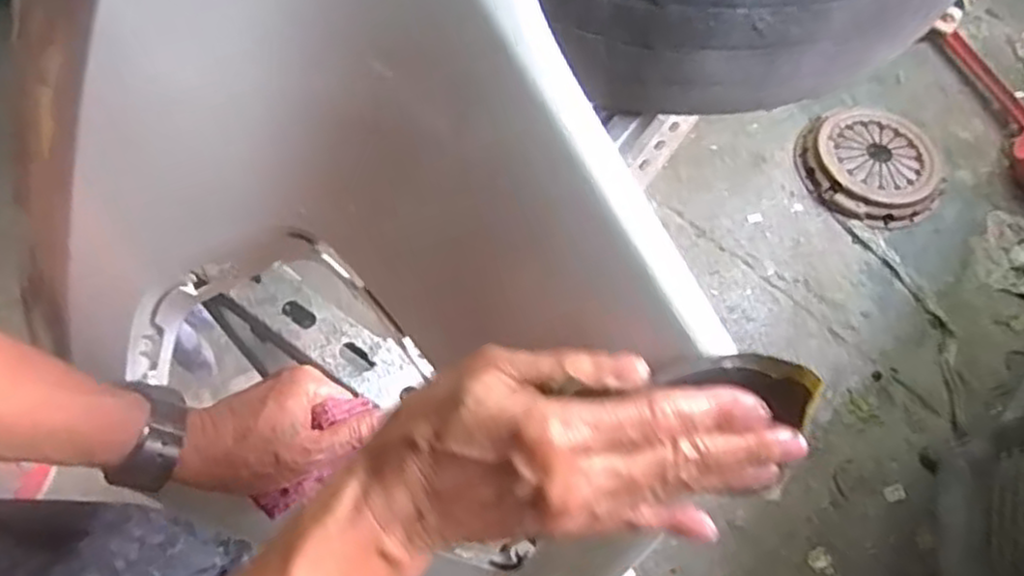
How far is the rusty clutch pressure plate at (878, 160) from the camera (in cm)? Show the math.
Endpoints: (796, 167), (943, 167)
Actual span ~ 30.2 cm
Apparent span = 943 - 796 = 147 px
Focal length ~ 720 px
Depth = focal length * actual span / apparent span = 720 * 30.2 / 147 = 147.9 cm
